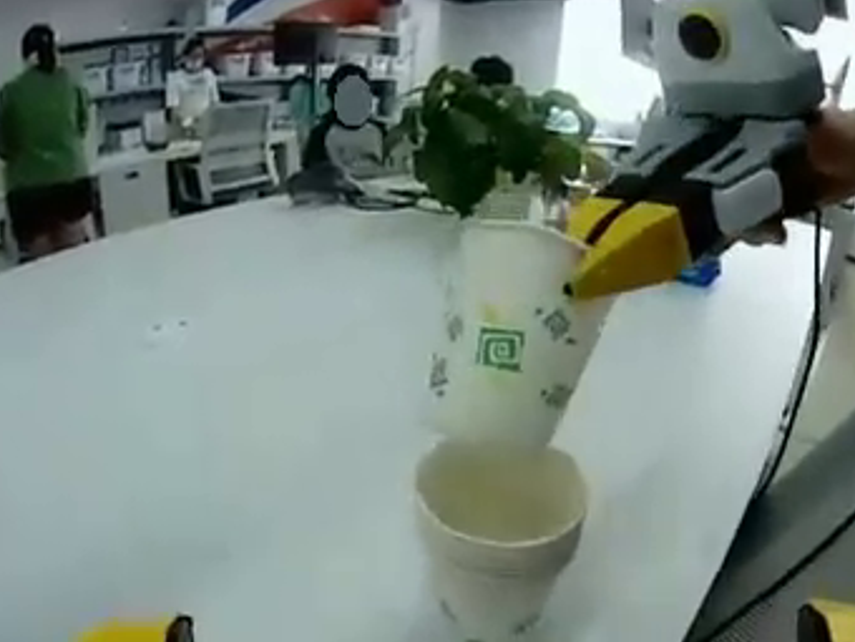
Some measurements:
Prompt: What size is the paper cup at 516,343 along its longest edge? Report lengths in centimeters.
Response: 8.4 cm.

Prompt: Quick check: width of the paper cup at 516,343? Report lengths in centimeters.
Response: 5.9 cm.

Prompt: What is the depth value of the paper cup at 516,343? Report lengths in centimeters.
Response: 19.6 cm.

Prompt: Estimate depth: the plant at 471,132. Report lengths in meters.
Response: 0.779 m.

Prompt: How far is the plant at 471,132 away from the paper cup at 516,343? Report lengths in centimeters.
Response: 68.9 cm.

